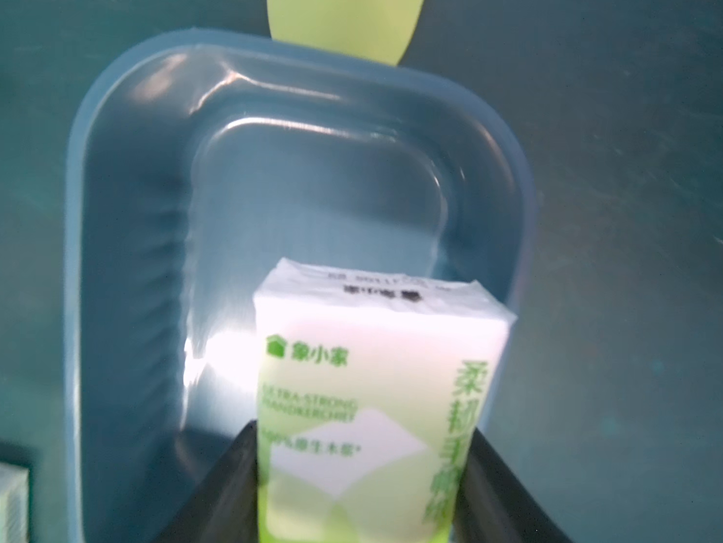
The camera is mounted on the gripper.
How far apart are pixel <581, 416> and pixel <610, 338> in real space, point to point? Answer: The actual distance between pixel <581, 416> and pixel <610, 338> is close to 2.0 inches.
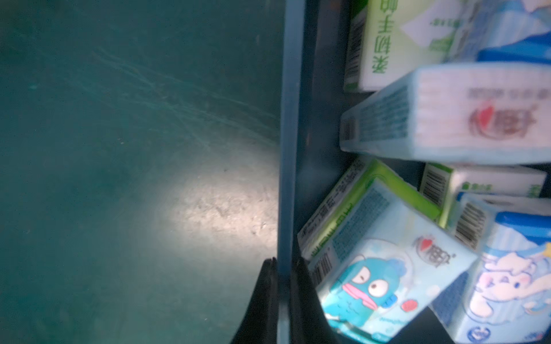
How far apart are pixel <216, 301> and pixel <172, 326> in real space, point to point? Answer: The actual distance between pixel <216, 301> and pixel <172, 326> is close to 2.2 inches.
